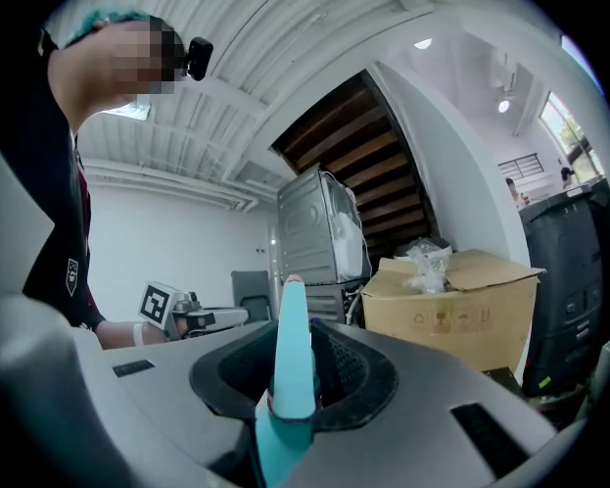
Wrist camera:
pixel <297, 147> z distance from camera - 1586 millimeters
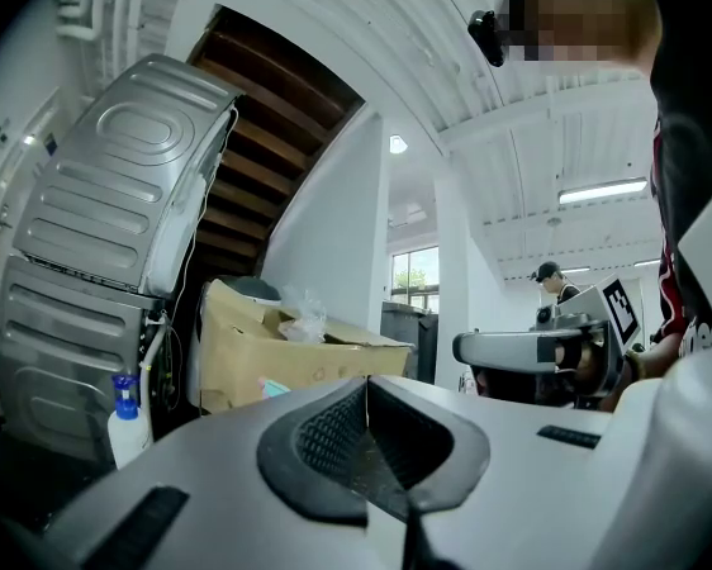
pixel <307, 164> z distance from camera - 1494 millimeters
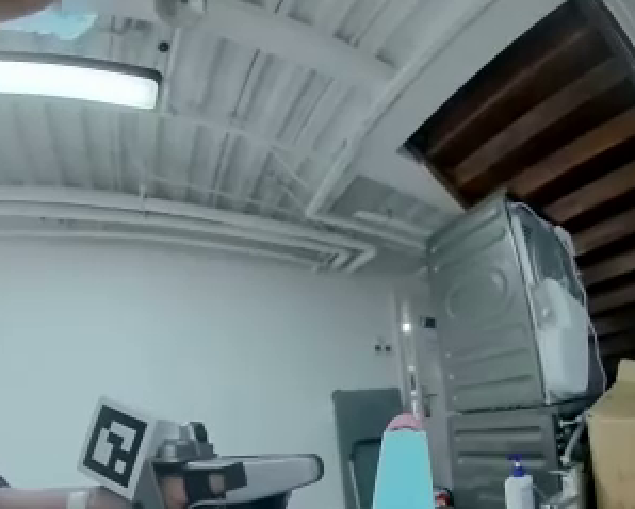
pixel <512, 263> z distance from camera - 1041 millimeters
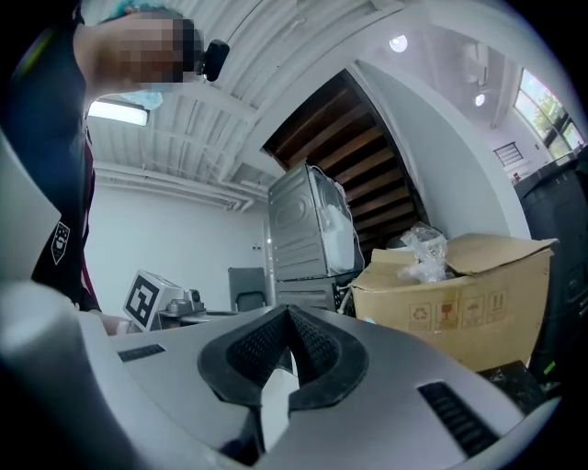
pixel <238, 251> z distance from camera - 2398 millimeters
